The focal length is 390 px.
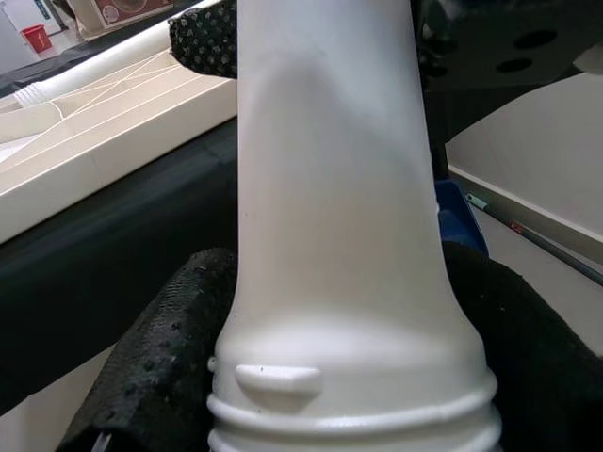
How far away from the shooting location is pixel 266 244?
0.062m

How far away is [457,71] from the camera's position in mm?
68

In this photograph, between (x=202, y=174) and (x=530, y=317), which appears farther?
(x=202, y=174)

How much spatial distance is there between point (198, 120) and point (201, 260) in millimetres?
316

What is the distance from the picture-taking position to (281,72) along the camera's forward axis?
6.1cm

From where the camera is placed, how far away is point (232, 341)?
0.061 m

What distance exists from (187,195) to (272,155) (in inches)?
10.53

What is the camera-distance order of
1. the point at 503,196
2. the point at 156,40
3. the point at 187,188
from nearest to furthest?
the point at 187,188 < the point at 156,40 < the point at 503,196

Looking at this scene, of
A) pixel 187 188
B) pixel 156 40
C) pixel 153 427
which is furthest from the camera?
pixel 156 40

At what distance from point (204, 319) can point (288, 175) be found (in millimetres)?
29

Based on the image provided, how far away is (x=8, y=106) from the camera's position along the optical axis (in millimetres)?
479

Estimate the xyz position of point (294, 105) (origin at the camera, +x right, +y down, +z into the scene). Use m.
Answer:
(-0.002, -0.019, 0.060)

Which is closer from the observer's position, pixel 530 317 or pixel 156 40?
pixel 530 317

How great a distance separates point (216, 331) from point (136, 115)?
0.354 m

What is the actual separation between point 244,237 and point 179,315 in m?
0.017

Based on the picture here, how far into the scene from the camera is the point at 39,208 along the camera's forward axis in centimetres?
30.3

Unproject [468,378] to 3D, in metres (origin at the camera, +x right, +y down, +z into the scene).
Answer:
(0.025, 0.023, 0.057)

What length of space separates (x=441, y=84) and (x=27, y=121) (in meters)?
0.550

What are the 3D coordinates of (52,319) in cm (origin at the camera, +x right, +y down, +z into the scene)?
(-19.4, 7.2, 29.2)

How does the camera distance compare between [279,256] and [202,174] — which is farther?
[202,174]

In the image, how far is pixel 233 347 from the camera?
0.060 metres

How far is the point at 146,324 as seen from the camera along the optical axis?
64mm

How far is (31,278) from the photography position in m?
0.278
